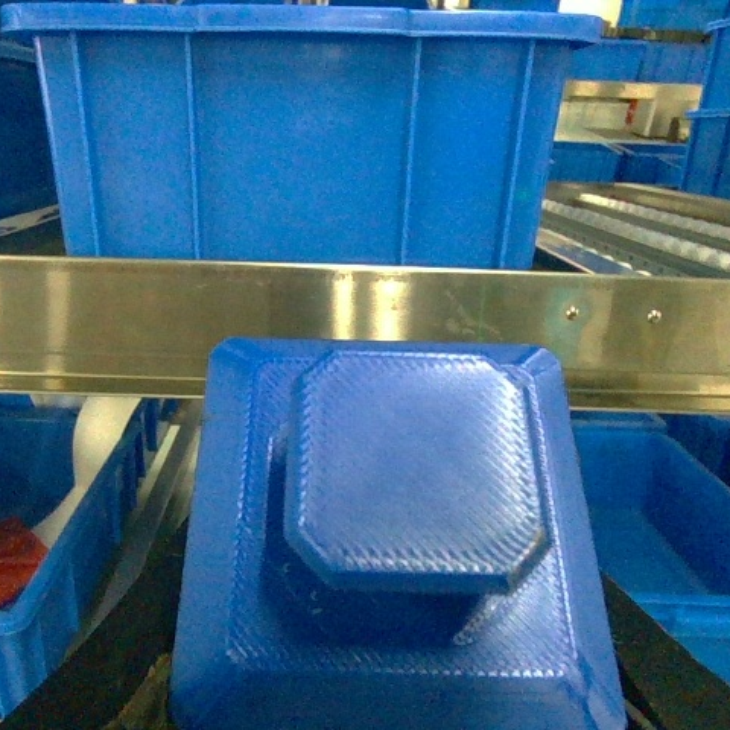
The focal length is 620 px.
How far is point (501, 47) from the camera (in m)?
0.35
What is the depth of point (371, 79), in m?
0.35
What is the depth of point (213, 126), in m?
0.36
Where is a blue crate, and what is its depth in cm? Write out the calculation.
Location: (260, 133)
Edges: (50, 126), (550, 140)
Apparent size = sqrt((550 - 50)^2 + (140 - 126)^2) = 500 px
Actual size: about 30.2 cm
Depth = focal length * actual size / apparent size = 620 * 30.2 / 500 = 37.4 cm
